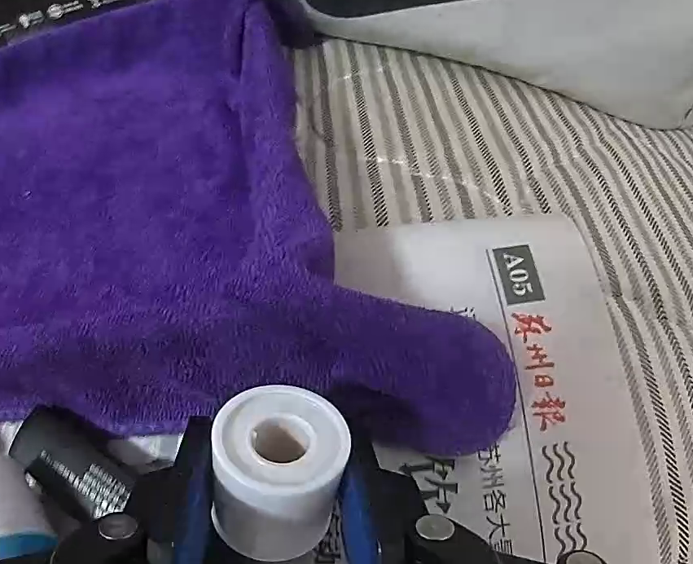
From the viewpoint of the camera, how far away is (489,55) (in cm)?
21.7

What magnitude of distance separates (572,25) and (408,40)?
8.3cm

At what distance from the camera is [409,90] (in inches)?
8.80

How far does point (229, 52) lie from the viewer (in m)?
0.218

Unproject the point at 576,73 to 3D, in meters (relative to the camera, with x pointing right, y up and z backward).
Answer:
(0.111, 0.097, -0.204)

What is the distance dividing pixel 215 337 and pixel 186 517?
0.043 metres

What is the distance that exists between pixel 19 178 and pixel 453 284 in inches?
7.63

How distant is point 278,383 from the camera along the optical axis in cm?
11.7

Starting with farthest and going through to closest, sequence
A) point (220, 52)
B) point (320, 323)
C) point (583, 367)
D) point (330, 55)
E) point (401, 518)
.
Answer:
point (330, 55), point (220, 52), point (583, 367), point (320, 323), point (401, 518)

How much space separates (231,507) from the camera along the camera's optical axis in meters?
0.095

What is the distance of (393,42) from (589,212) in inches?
5.15

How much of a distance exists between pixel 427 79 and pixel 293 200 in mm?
137

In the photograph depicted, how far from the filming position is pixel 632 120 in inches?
8.38

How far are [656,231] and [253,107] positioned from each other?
6.34 inches

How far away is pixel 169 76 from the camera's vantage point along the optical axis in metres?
0.229

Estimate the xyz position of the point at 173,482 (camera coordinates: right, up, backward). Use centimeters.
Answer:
(-3.2, -3.9, -8.6)

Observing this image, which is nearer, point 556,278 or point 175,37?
point 556,278

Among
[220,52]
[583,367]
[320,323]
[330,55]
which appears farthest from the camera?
[330,55]

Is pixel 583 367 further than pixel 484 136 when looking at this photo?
No

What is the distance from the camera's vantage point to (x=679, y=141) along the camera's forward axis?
20.9cm

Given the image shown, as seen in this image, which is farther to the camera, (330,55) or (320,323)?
(330,55)

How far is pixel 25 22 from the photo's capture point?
0.293 m

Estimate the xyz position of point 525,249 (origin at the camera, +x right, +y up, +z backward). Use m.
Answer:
(0.058, 0.011, -0.155)
